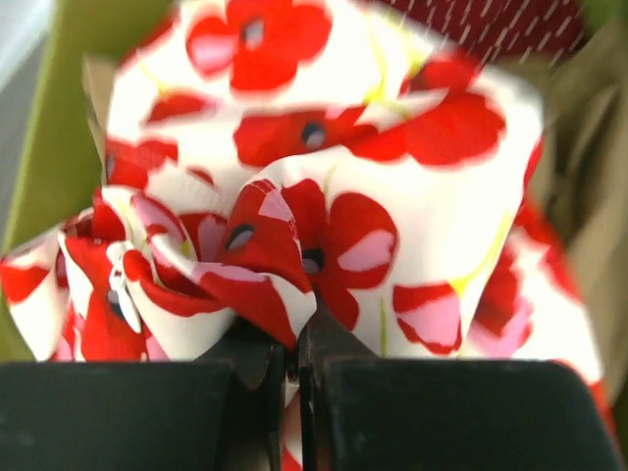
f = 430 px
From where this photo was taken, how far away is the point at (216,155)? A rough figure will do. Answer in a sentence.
The estimated depth of the point at (216,155) from the camera is 16 cm.
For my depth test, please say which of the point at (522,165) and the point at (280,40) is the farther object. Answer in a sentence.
Looking at the point at (522,165) and the point at (280,40), the one further back is the point at (280,40).
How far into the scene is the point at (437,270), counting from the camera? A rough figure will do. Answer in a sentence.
Relative to the camera, the point at (437,270) sits at a depth of 14 cm.
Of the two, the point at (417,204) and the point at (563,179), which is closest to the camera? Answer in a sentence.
In the depth comparison of the point at (417,204) and the point at (563,179), the closer one is the point at (417,204).
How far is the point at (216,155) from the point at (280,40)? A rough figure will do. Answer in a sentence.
Taking depth into account, the point at (216,155) and the point at (280,40) are 5 cm apart.
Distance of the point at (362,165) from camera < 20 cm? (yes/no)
Yes.
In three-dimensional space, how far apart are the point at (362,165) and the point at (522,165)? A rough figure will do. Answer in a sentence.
The Euclidean distance from the point at (362,165) to the point at (522,165) measures 5 cm.
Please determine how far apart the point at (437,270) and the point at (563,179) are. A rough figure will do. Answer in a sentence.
The actual distance between the point at (437,270) and the point at (563,179) is close to 10 cm.
